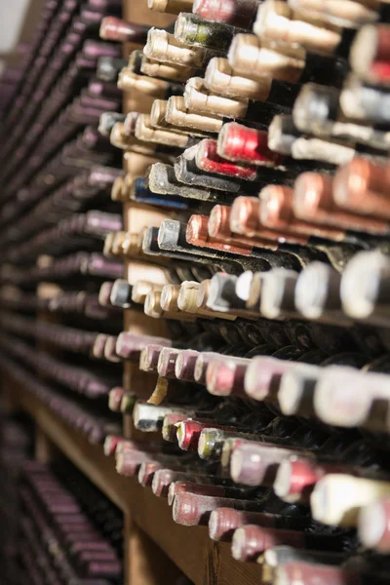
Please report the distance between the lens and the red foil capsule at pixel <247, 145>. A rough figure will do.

82 cm

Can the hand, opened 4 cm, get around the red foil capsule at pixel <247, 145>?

yep

